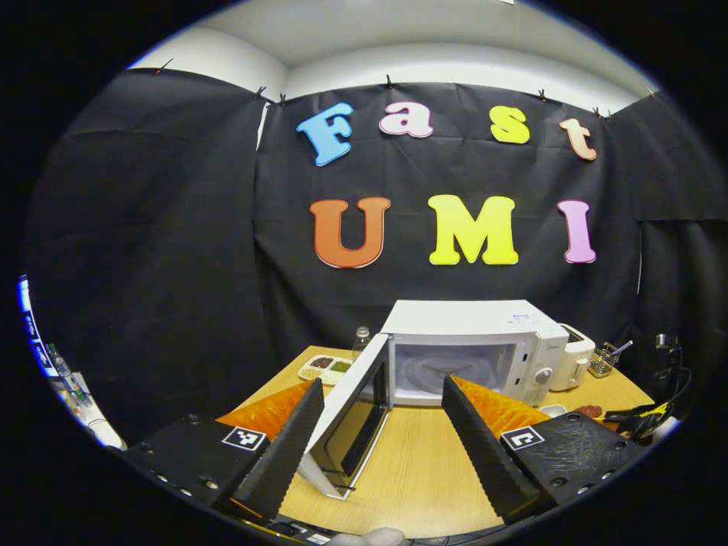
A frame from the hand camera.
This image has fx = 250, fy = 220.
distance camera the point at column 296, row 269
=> 88.4 cm
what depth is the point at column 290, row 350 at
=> 93.5 cm
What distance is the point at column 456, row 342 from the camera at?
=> 41.1 cm
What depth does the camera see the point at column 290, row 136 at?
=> 85.8 cm
